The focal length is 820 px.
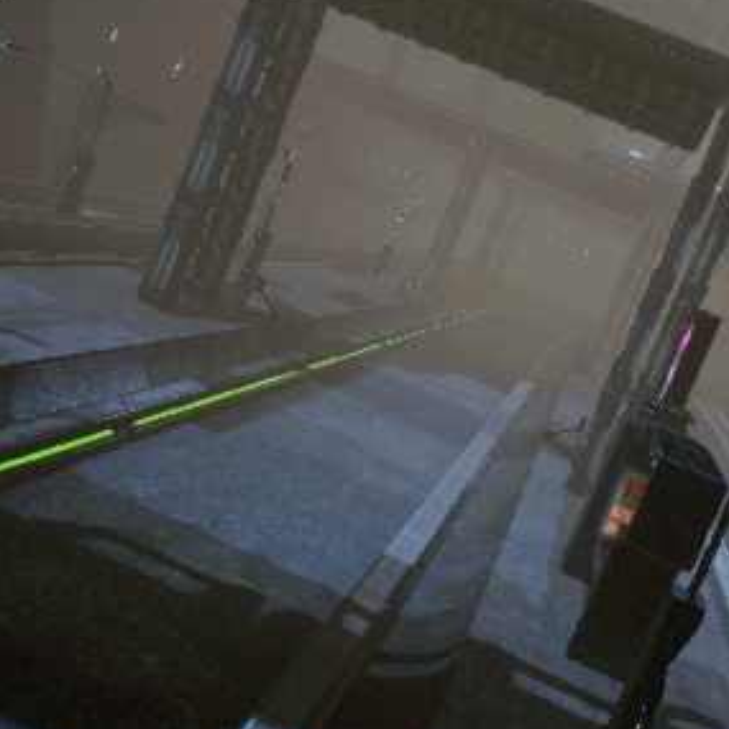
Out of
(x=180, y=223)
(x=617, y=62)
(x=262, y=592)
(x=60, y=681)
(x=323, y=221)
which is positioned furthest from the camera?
(x=323, y=221)

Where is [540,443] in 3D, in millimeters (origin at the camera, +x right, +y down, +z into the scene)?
(5990, 2621, 26964)

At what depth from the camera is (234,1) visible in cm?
4551

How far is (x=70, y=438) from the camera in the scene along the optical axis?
1696 centimetres

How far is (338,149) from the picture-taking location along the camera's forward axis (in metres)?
69.1

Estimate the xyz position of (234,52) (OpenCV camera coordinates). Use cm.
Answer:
(-349, -883, 2365)

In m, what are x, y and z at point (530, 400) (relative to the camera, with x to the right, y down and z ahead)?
(8.04, 1.66, 38.37)

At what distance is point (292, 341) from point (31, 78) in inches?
632

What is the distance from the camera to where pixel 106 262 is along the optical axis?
1132 inches

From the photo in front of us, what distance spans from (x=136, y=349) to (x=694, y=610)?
1521cm

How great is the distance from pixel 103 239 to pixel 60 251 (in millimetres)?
4585

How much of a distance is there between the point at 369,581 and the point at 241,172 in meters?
15.1

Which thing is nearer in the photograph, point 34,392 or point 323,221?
point 34,392

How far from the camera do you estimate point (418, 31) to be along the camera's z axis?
22.7 m

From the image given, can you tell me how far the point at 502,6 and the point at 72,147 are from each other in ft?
80.7

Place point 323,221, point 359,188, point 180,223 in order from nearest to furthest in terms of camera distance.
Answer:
1. point 180,223
2. point 359,188
3. point 323,221

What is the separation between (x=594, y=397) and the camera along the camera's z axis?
129 feet

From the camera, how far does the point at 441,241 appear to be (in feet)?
198

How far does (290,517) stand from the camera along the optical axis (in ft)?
57.7

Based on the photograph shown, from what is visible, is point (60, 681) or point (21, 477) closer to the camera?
point (60, 681)

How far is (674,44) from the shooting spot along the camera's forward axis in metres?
19.6

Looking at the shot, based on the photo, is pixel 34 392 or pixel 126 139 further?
pixel 126 139

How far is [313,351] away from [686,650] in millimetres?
16912
